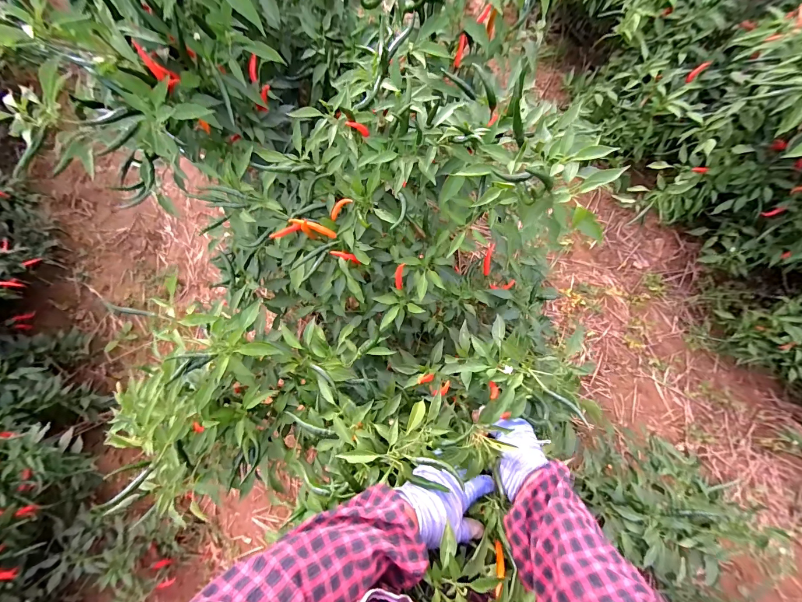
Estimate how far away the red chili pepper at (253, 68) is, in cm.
65.6
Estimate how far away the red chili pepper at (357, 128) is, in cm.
48.0
